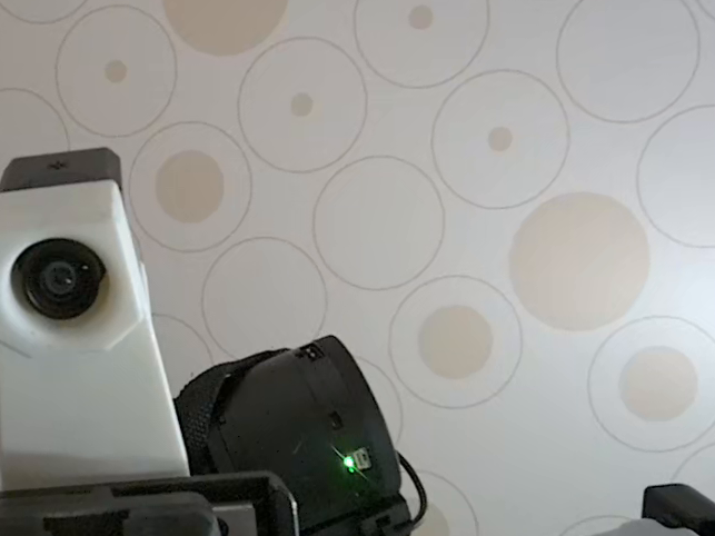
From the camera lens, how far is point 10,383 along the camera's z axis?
0.166 metres

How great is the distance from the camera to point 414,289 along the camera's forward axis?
2.243 feet

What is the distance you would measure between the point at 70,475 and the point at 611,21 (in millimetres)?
624

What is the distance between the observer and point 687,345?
2.420 feet

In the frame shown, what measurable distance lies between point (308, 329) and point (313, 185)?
11.5cm

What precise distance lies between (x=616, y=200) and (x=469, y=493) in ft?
0.824

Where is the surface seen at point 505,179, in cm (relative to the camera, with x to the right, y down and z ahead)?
(10.6, -6.7, 69.4)

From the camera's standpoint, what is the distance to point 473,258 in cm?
69.3

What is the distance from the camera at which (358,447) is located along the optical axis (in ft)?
0.888

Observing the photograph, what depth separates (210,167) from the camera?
0.636 metres

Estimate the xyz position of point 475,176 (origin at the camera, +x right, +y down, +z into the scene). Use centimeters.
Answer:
(8.4, -7.0, 68.8)

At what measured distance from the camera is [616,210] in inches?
28.19

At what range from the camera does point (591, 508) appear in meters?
0.731

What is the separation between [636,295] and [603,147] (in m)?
0.115

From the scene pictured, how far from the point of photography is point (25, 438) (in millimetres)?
174

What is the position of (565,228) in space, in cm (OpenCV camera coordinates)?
(15.1, -3.0, 70.8)

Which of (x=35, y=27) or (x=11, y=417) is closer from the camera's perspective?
(x=11, y=417)

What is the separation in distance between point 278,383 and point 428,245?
416 mm

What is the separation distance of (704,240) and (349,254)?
0.888 ft
